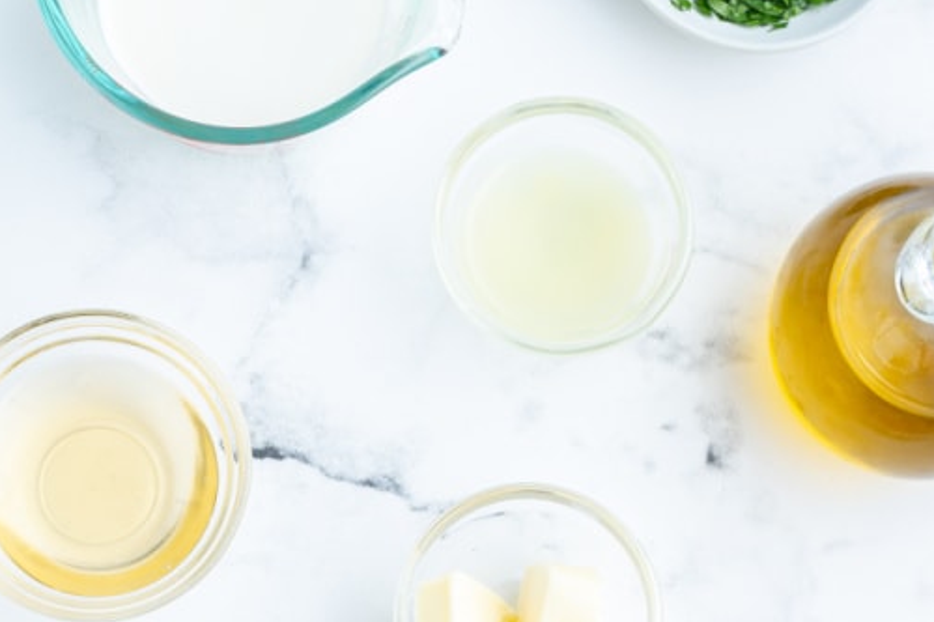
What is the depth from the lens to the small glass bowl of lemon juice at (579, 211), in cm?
89.3
